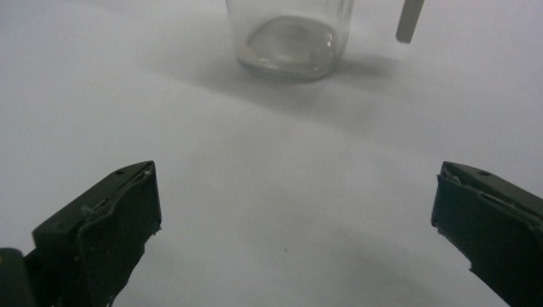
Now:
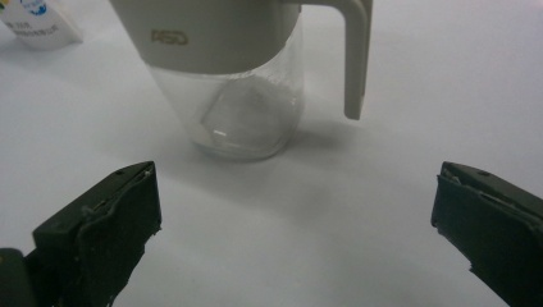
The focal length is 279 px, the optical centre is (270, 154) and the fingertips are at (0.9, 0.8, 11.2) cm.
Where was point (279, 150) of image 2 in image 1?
[327, 74]
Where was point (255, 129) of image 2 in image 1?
[302, 54]
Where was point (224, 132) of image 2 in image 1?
[271, 55]
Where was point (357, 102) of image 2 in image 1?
[414, 24]
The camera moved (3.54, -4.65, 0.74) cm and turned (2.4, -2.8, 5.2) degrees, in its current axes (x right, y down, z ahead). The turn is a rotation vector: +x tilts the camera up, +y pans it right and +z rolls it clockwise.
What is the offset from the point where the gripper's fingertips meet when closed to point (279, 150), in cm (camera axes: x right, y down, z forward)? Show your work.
In image 1: (327, 74)
Lens distortion: small
With the camera's turn undone = (327, 74) rotated by (-2.4, 2.8, -5.2) degrees = (334, 80)
Parallax in y = 80 - 150 = -70 px
Pixels from centre = 80 - 154 = -74 px
Depth = (focal length * move down - pixels from centre * move ahead) / parallax = (279 * (-4.65) - (-74) * 0.74) / (-70) = (-1297.35 - (-54.76)) / (-70) = -1242.59 / (-70) = 17.8 cm
Right of the camera = (x - centre x) * depth / focal length = (279 - 270) * 17.8 / 279 = 0.6 cm
Down from the camera = (y - centre y) * depth / focal length = (150 - 154) * 17.8 / 279 = -0.3 cm
From the fingertips = (right, down, depth) - fingertips = (0.6, -0.3, 17.8) - (0.9, 0.8, 11.2) = (-0.3, -1.1, 6.6) cm
Between the fingers? no
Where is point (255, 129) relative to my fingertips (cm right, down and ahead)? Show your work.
In image 1: (302, 54)
Lens distortion: small
With the camera's turn undone = (302, 54) rotated by (-2.4, 2.8, -5.2) degrees = (307, 63)
Parallax in y = 63 - 129 = -66 px
Pixels from centre = 63 - 154 = -91 px
Depth = (focal length * move down - pixels from centre * move ahead) / parallax = (279 * (-4.65) - (-91) * 0.74) / (-66) = (-1297.35 - (-67.34)) / (-66) = -1230.01 / (-66) = 18.6 cm
Right of the camera = (x - centre x) * depth / focal length = (255 - 270) * 18.6 / 279 = -1.0 cm
Down from the camera = (y - centre y) * depth / focal length = (129 - 154) * 18.6 / 279 = -1.7 cm
From the fingertips = (right, down, depth) - fingertips = (-1.0, -1.7, 18.6) - (0.9, 0.8, 11.2) = (-1.9, -2.5, 7.4) cm
Between the fingers? no
